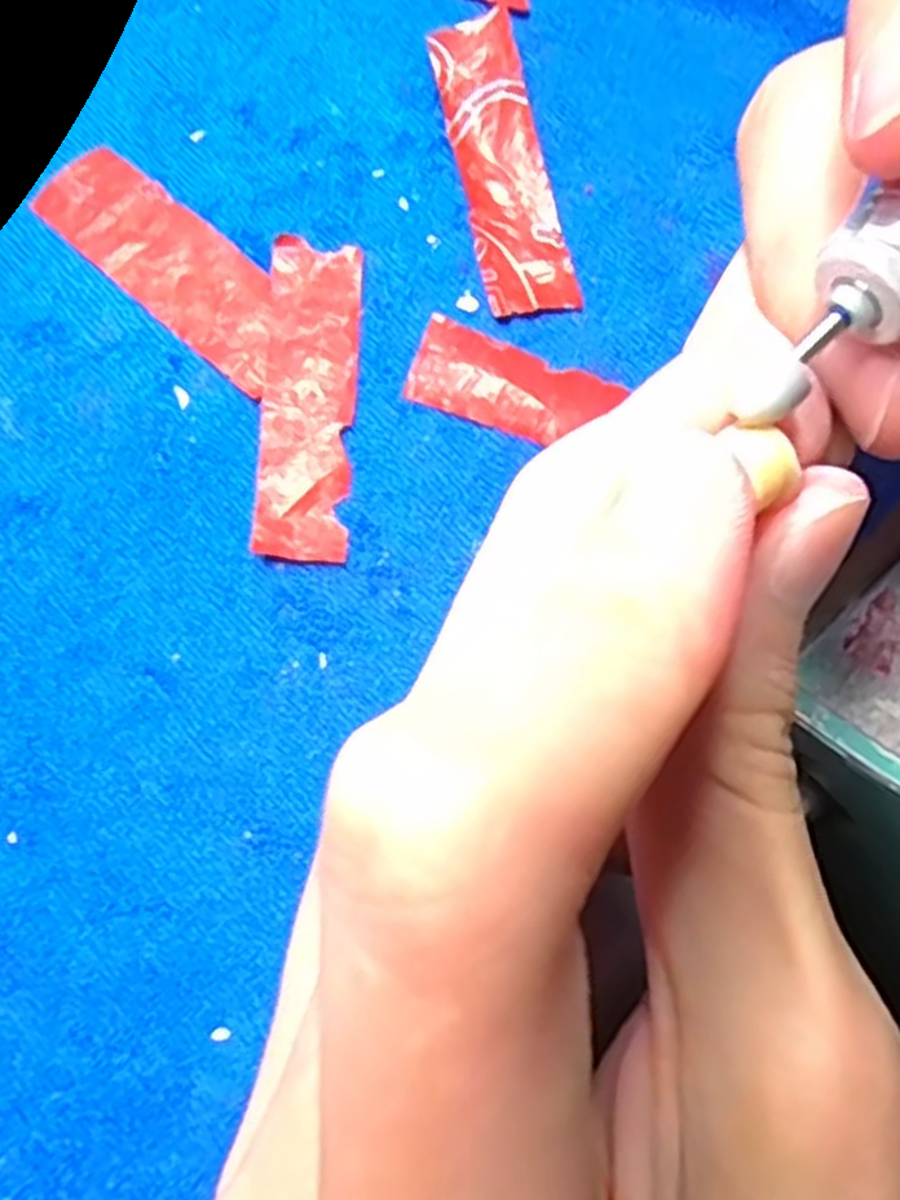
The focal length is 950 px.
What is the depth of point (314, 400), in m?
0.16
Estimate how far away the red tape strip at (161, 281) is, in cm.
17.0
